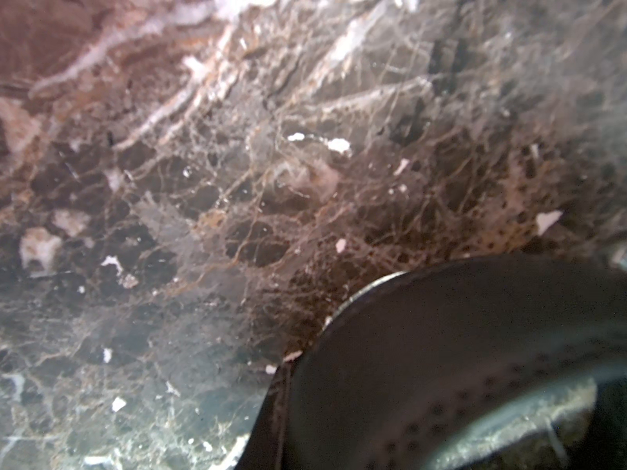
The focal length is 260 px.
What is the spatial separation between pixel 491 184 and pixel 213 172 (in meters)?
0.080

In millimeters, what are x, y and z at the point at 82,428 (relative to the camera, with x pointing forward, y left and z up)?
(98, 87, -68)

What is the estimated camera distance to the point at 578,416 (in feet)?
0.301

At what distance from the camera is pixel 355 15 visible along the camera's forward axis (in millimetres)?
66

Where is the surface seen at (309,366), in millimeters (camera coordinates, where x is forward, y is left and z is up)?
(78, 1, -36)

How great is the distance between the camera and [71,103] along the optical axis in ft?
0.228

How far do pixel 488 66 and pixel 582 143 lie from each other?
0.034 m

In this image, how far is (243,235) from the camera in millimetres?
80

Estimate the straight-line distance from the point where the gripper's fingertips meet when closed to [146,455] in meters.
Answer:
0.070

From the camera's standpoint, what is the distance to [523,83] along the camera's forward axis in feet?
0.228

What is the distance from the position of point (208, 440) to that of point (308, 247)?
8.0 cm

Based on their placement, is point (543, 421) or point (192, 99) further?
point (543, 421)

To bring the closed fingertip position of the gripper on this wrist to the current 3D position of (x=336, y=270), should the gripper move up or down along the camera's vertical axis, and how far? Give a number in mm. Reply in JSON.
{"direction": "up", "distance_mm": 38}

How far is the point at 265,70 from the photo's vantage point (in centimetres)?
6.9

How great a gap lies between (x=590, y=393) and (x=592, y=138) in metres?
0.075

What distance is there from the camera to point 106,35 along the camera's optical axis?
0.214 feet

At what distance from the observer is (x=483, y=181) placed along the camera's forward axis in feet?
0.251

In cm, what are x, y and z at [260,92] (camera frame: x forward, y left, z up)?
(7.0, 1.4, 3.6)

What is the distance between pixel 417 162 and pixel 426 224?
0.017m

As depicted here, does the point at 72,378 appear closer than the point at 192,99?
No

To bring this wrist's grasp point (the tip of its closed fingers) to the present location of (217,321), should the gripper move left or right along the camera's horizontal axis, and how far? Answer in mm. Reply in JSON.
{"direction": "left", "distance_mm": 29}

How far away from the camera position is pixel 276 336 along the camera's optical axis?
8.8 centimetres

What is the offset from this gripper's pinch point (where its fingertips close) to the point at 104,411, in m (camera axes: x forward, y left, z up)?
(0.000, 0.074, -0.012)

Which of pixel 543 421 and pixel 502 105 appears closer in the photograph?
pixel 502 105
